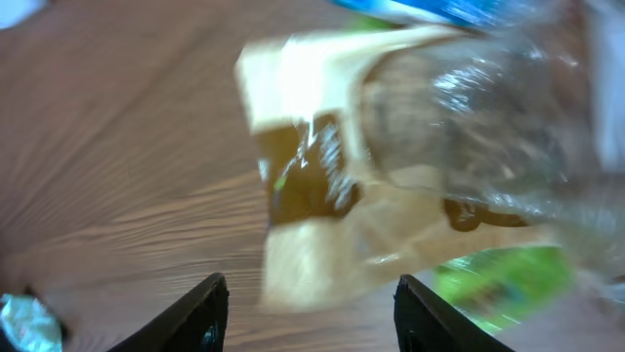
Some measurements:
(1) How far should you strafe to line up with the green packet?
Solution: right 13.3 cm
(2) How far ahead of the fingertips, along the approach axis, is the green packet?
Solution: 10.1 cm
